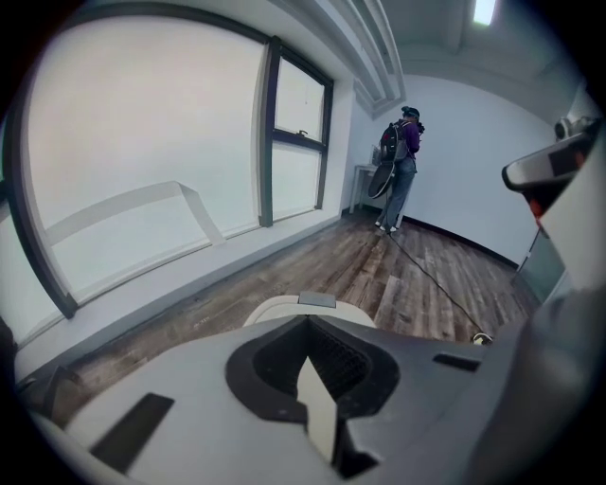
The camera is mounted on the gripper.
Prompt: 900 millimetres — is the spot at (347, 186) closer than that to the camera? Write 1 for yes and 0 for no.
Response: 0

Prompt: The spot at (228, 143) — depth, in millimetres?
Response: 823

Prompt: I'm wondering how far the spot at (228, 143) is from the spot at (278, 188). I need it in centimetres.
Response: 61.7

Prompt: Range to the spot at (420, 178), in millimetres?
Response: 1773

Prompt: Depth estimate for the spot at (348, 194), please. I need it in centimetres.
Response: 198.2

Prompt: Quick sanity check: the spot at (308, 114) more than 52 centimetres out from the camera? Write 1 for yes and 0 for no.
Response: 1

